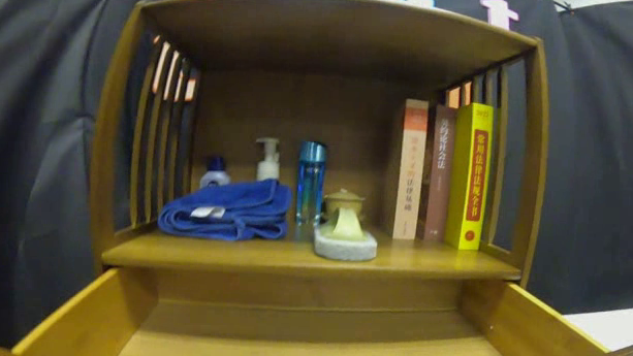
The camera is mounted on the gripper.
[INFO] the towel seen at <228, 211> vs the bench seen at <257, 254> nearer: bench
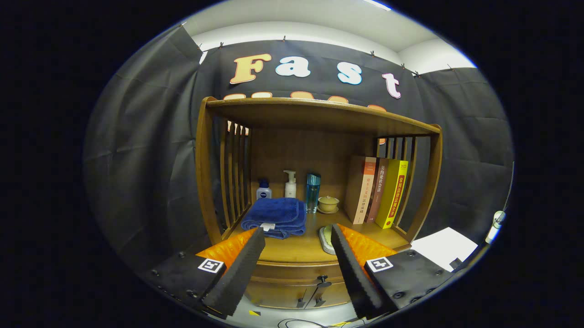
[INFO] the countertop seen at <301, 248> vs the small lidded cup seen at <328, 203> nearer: countertop
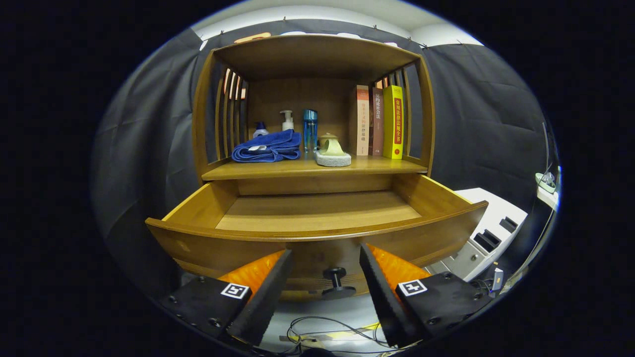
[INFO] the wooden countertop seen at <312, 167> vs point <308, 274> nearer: point <308, 274>
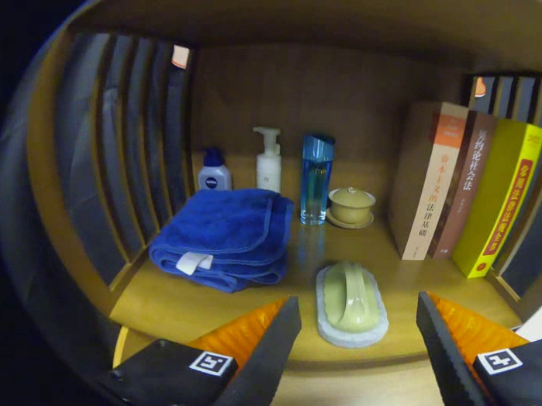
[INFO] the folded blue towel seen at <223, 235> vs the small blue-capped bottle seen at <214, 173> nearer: folded blue towel
